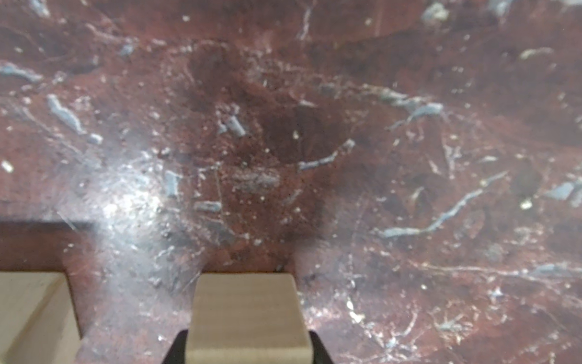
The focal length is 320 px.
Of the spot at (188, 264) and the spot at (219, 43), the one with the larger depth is the spot at (188, 264).
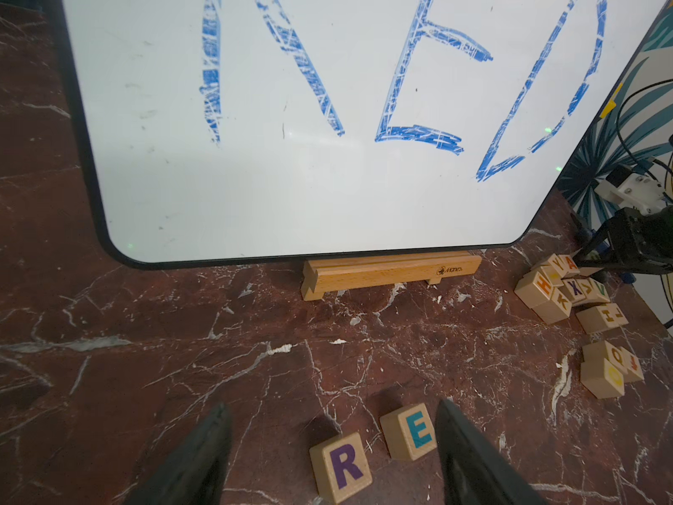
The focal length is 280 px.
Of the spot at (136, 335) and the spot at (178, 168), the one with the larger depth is the spot at (136, 335).
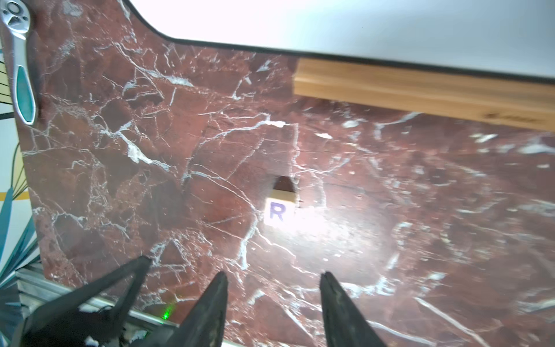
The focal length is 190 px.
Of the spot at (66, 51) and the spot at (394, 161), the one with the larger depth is the spot at (66, 51).
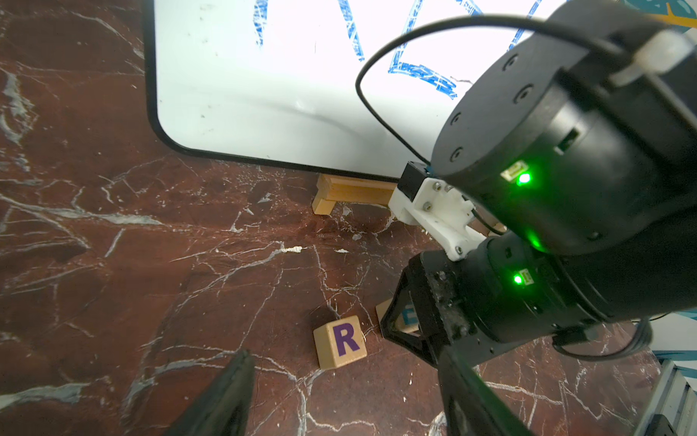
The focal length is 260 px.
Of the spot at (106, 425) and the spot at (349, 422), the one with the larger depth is the spot at (349, 422).
